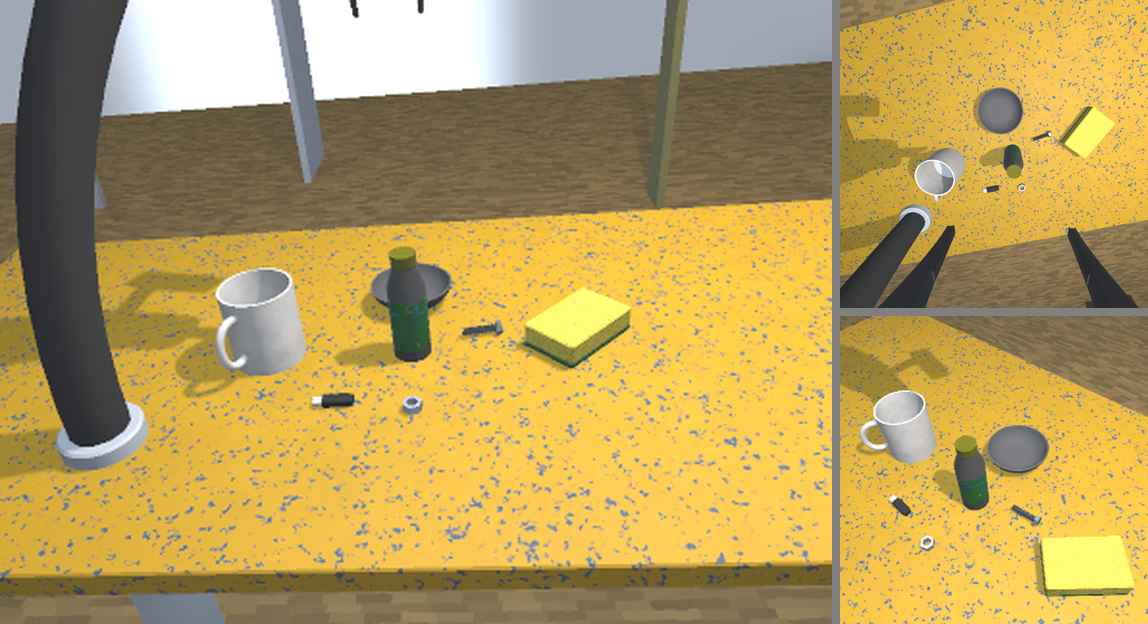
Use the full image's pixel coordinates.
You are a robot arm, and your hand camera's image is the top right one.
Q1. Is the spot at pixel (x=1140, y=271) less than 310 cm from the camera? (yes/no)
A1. yes

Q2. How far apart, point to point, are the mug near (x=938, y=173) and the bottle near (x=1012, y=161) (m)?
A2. The real-world distance between the mug near (x=938, y=173) and the bottle near (x=1012, y=161) is approximately 0.243 m.

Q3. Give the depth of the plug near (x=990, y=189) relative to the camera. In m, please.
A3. The depth of the plug near (x=990, y=189) is 0.494 m.

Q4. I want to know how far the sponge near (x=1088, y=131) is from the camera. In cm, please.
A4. Seen from the camera, the sponge near (x=1088, y=131) lies at a depth of 40.2 cm.

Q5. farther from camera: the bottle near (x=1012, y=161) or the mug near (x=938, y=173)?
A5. For the bottle near (x=1012, y=161) versus the mug near (x=938, y=173), the deeper object is the mug.

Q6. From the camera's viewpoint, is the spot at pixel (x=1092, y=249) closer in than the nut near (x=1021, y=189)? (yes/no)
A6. no

